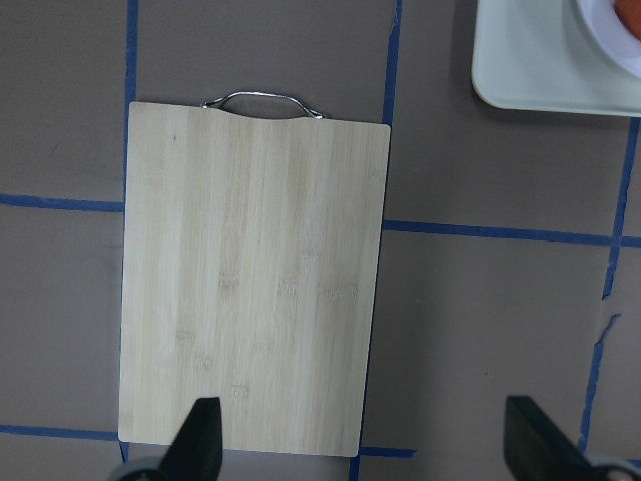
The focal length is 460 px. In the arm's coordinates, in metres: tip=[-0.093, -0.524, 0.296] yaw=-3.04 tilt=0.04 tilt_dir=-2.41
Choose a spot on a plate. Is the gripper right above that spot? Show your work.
Plate: pixel (613, 37)
Going straight down, the gripper lands at: (329, 274)
Offset right in the picture ≈ 0.269 m
Offset up in the picture ≈ 0.218 m
Picture right, in the arm's axes = (cos(yaw), sin(yaw)) = (cos(-3.04), sin(-3.04)) = (-0.995, -0.101)
Picture up, in the arm's axes = (-sin(yaw), cos(yaw)) = (0.101, -0.995)
Move = offset right * picture right + offset up * picture up = 0.269 * (-0.995, -0.101) + 0.218 * (0.101, -0.995) = (-0.246, -0.244) m
Goal = tip + move = (-0.093, -0.524) + (-0.246, -0.244) = (-0.339, -0.768) m
Length of the move = sqrt((-0.246)^2 + (-0.244)^2) = 0.346 m
Lined up (within 0.02 m)? 0.346 >= 0.02, so no
